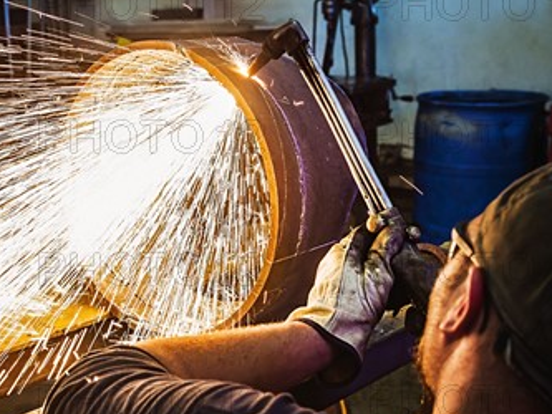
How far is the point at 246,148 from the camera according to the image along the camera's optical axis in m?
2.63

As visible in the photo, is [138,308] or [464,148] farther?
[464,148]

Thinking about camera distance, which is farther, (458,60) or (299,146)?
(458,60)

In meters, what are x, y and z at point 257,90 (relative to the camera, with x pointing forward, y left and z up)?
(1.91, 0.04, 0.24)

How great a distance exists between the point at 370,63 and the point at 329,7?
0.55m

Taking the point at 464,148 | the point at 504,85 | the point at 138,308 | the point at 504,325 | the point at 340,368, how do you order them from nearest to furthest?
the point at 504,325, the point at 340,368, the point at 138,308, the point at 464,148, the point at 504,85

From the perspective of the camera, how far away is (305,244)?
195 centimetres

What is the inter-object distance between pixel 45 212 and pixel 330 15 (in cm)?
310

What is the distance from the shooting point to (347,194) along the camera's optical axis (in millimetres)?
2031

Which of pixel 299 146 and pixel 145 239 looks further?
pixel 145 239

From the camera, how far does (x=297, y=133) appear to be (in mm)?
1913

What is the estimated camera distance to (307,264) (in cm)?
199

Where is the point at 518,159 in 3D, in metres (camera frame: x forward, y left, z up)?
(5.02, -1.29, 0.25)

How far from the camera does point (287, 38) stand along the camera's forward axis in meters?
1.79

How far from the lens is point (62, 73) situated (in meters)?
2.36

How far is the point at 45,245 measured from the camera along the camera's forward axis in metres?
2.43

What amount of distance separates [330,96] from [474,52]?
16.0 feet

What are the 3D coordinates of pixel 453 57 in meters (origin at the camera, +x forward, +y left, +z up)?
(6.62, -1.26, 1.07)

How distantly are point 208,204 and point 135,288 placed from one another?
447mm

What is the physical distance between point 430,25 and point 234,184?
435 centimetres

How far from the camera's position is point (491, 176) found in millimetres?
5019

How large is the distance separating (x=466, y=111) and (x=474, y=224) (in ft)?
12.5

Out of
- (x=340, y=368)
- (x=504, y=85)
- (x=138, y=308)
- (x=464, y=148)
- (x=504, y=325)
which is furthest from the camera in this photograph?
(x=504, y=85)
